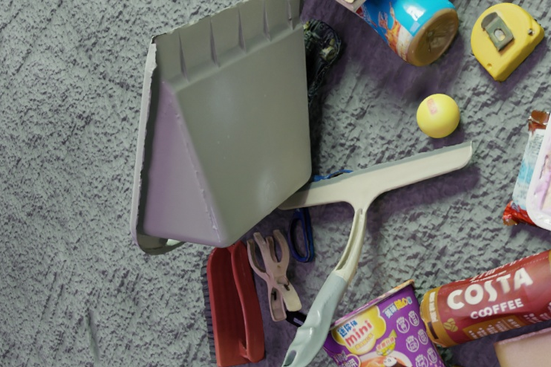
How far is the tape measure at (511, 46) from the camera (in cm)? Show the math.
Edges: (528, 12), (478, 62)
Real size ~ 6.2 cm
Size in pixels = sqrt((528 - 478)**2 + (62 - 12)**2) = 71 px
Focal length ~ 680 px
Depth = focal length * real size / size in pixels = 680 * 6.2 / 71 = 59.4 cm
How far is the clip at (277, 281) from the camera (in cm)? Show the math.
Edges: (259, 232), (278, 321)
Real size ~ 10.3 cm
Size in pixels = sqrt((278 - 259)**2 + (321 - 232)**2) = 91 px
Depth = focal length * real size / size in pixels = 680 * 10.3 / 91 = 77.0 cm
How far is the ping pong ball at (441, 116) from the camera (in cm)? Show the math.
Edges: (438, 93), (438, 138)
Real size ~ 4.3 cm
Size in pixels = 138 - 93 = 45 px
Depth = focal length * real size / size in pixels = 680 * 4.3 / 45 = 65.0 cm
